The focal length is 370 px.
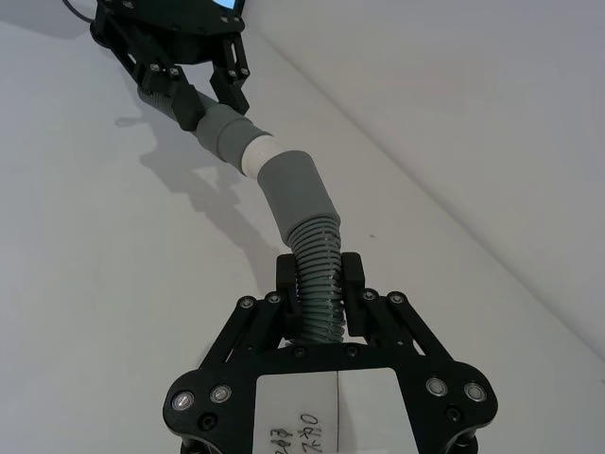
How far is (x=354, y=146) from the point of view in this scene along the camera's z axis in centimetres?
52.9

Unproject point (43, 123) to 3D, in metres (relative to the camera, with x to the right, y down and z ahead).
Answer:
(-0.262, -0.104, 0.370)

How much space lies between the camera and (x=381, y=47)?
54.7 cm

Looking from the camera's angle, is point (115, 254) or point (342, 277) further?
point (115, 254)

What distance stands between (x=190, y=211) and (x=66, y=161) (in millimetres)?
126

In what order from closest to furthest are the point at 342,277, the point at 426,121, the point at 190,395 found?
the point at 190,395
the point at 342,277
the point at 426,121

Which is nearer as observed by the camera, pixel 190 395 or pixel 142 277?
pixel 190 395

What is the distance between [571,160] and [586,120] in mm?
42

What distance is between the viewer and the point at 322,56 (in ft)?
2.108

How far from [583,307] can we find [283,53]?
638mm

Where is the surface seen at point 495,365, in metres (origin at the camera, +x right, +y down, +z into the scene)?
(0.172, 0.125, 0.331)

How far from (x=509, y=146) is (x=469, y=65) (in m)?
0.112

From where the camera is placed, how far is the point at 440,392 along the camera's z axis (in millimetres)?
109

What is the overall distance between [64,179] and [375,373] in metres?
0.330

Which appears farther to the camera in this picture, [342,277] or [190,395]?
[342,277]

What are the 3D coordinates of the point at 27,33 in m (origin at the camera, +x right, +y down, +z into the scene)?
(-0.357, -0.250, 0.475)

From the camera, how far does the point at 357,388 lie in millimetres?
108

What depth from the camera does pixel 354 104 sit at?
2.010 ft

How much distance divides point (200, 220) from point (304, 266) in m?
0.197

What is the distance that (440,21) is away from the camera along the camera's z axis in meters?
0.471

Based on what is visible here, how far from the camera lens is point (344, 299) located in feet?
0.526

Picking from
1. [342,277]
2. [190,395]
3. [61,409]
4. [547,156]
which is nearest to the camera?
[190,395]

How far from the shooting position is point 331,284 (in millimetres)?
163
